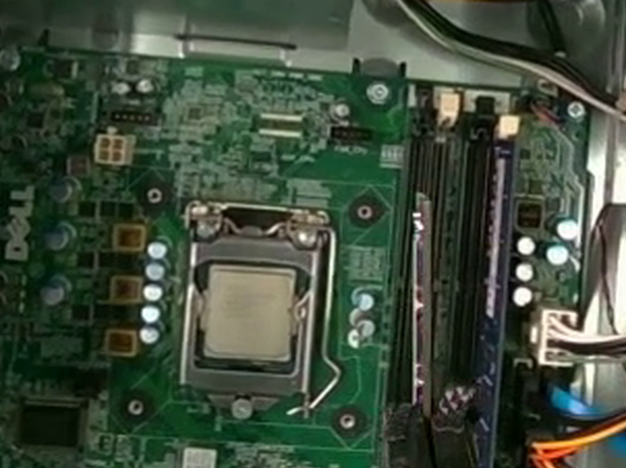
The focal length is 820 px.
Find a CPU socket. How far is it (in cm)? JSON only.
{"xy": [262, 259], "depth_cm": 28.9}
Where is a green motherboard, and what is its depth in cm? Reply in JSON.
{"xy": [168, 322], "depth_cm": 29.0}
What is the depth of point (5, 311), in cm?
28.8
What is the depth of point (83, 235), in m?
0.290
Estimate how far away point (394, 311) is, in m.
0.294
